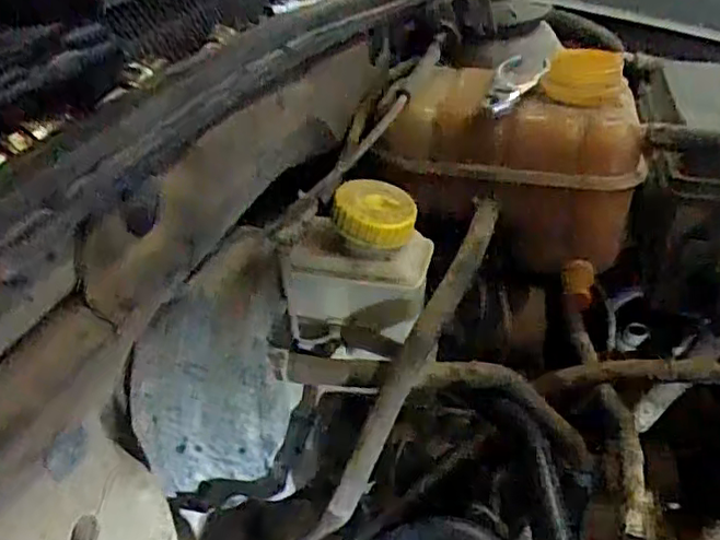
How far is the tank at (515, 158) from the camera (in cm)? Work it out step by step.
Edges: (380, 156), (644, 156)
Physical span ≈ 20.5 cm
Apparent span = 644 - 380 = 264 px
Focal length ≈ 670 px
Depth = focal length · physical span / apparent span = 670 · 20.5 / 264 = 52.0 cm
